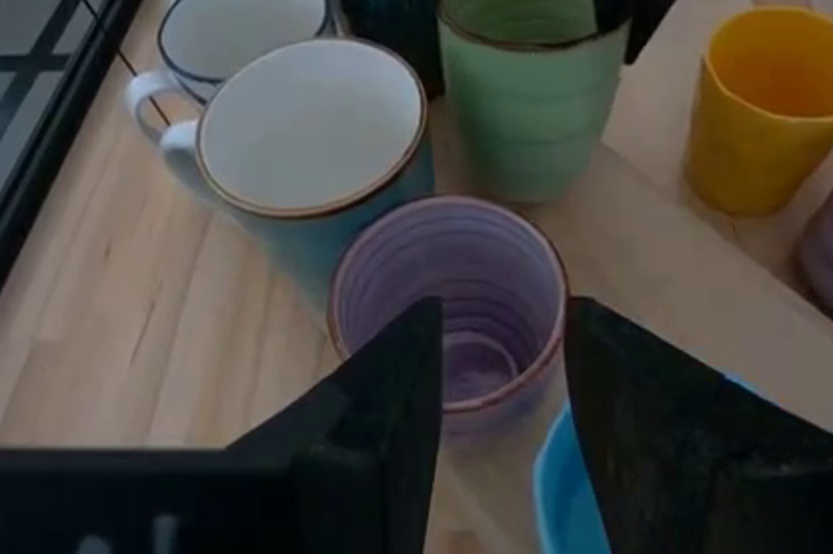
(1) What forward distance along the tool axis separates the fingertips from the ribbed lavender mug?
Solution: The ribbed lavender mug is 166 mm ahead.
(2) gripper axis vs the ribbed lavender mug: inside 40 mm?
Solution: nope
